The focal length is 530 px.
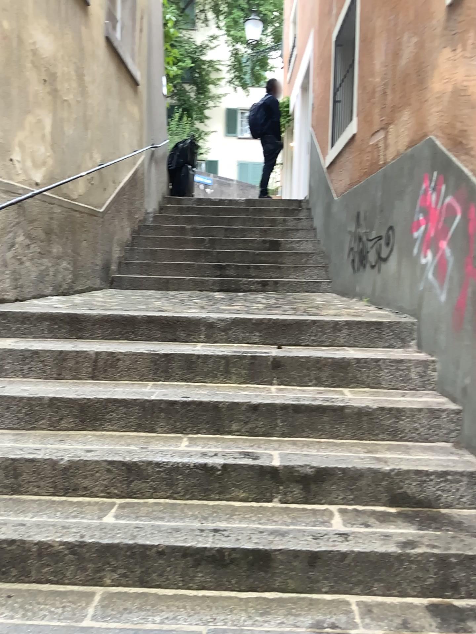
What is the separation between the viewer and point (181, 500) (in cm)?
199

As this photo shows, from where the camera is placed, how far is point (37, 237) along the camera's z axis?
3.75 metres

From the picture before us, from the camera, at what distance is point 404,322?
2930 millimetres

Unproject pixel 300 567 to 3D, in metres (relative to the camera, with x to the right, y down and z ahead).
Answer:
(0.21, 0.84, 1.73)

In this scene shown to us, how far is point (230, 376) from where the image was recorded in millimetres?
2570

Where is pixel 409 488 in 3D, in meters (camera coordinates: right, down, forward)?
(0.66, 0.68, 2.02)

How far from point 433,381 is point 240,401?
0.94 meters

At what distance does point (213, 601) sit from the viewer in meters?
1.67

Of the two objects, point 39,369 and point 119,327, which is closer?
point 39,369

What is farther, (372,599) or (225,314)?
(225,314)

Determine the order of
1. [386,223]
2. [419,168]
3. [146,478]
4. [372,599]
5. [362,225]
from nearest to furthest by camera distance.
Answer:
1. [372,599]
2. [146,478]
3. [419,168]
4. [386,223]
5. [362,225]

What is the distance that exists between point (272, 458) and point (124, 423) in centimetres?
69

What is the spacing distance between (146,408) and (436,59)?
2.22 meters

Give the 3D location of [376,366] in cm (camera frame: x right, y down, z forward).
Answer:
(70, 28, 265)

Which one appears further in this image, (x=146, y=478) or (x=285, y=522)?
(x=146, y=478)

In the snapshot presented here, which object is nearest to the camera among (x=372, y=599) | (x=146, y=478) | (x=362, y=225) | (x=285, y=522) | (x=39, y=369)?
(x=372, y=599)

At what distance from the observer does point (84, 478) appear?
2.03m

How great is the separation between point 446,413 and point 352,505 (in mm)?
673

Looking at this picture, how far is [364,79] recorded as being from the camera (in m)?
4.18

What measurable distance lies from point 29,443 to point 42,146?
8.13 ft

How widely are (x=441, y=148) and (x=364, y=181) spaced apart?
1.53m

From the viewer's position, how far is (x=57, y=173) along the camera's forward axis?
4117 mm

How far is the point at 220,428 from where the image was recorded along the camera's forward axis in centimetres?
229
